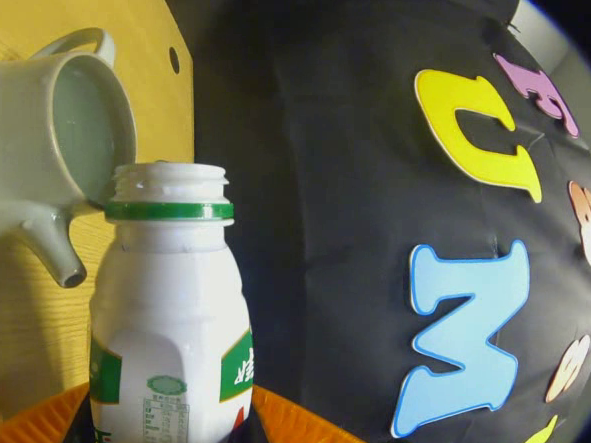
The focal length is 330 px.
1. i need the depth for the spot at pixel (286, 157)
Along the camera's viewing axis, the spot at pixel (286, 157) is 21.4 in out.
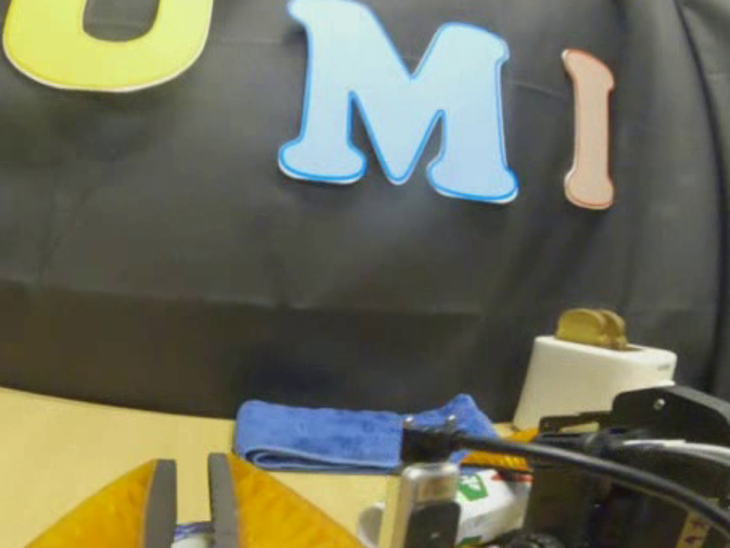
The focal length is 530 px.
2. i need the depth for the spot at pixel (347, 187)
Along the camera's viewing axis, the spot at pixel (347, 187) is 27.7 in out.
